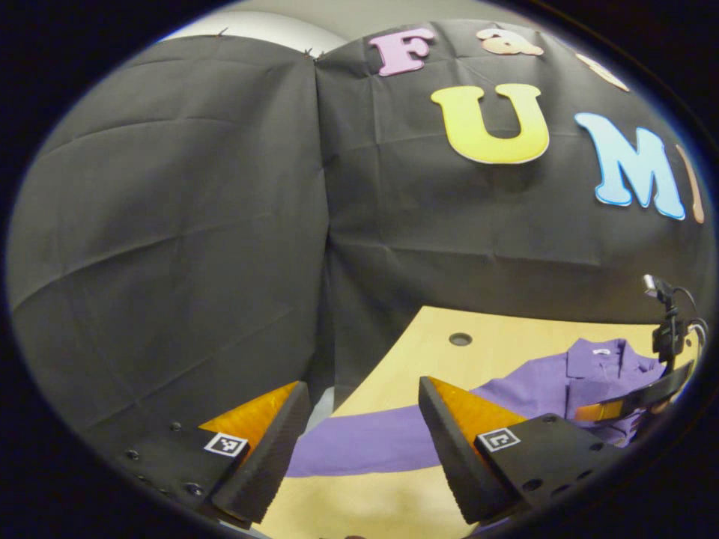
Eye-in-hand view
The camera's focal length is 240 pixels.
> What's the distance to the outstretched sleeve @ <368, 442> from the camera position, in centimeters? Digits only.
26.8
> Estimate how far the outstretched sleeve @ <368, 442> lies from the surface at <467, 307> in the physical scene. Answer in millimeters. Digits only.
529
